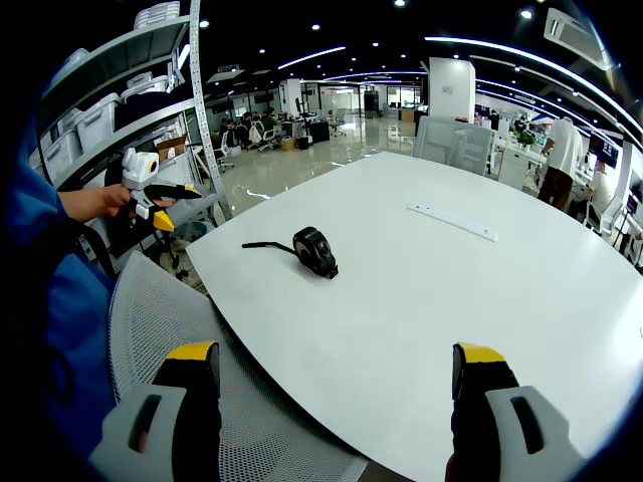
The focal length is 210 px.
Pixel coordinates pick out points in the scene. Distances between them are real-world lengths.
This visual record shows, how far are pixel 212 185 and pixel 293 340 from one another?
1.053 m

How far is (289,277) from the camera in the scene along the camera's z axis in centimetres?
44.1

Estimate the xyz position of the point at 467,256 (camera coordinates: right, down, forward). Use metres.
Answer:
(0.330, 0.024, 0.436)

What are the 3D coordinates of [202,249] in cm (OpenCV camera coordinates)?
(-37.9, 0.9, 55.6)

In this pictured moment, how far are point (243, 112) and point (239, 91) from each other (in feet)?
2.616

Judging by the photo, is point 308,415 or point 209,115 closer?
point 308,415

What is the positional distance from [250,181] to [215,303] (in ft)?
11.410

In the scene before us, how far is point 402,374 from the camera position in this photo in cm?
26.1

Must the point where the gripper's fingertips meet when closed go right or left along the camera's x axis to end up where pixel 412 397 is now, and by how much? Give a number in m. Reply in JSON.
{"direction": "right", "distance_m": 0.112}

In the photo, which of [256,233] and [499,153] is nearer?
[256,233]

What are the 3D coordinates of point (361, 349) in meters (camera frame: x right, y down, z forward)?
(0.049, 0.161, 0.303)

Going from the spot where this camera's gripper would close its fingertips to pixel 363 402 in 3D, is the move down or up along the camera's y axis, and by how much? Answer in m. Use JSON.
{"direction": "down", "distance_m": 0.153}

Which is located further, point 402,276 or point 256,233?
point 256,233

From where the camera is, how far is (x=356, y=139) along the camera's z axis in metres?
5.011

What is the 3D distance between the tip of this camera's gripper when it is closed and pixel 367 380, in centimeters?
19.6

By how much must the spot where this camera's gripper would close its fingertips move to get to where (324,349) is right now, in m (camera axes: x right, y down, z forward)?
(-0.013, 0.101, 0.183)

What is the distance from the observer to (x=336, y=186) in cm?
79.9

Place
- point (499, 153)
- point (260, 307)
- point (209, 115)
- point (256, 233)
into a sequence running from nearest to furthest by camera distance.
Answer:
point (260, 307)
point (256, 233)
point (499, 153)
point (209, 115)

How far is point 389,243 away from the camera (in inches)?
19.67

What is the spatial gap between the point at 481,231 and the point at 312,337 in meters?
0.536

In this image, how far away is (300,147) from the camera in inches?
186.60

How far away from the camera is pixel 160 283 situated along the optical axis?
27.3 centimetres

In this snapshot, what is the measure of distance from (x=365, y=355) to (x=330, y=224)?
14.79 inches

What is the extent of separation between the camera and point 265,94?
5.508 metres

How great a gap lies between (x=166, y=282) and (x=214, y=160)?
2.912ft

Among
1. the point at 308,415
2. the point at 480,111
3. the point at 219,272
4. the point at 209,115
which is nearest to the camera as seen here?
the point at 308,415

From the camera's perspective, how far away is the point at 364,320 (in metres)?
0.345
